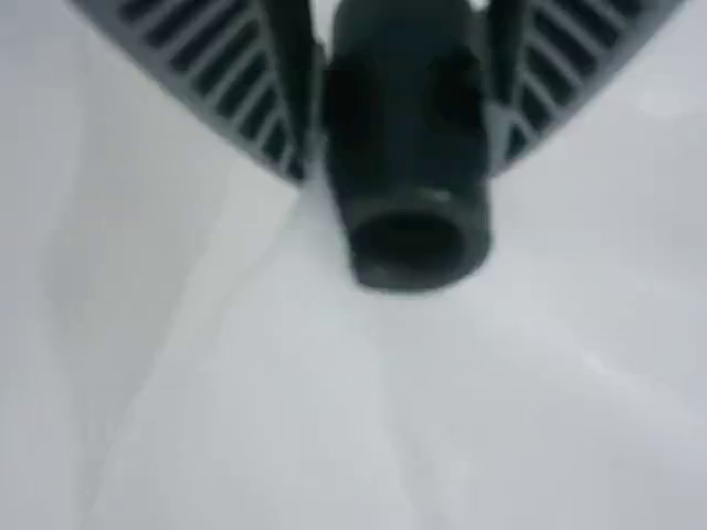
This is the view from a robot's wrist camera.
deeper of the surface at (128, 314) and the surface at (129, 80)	The surface at (128, 314)
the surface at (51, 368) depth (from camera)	19.9 cm
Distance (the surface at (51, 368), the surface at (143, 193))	8.7 cm
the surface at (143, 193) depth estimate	16.9 cm
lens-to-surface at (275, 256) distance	17.9 cm
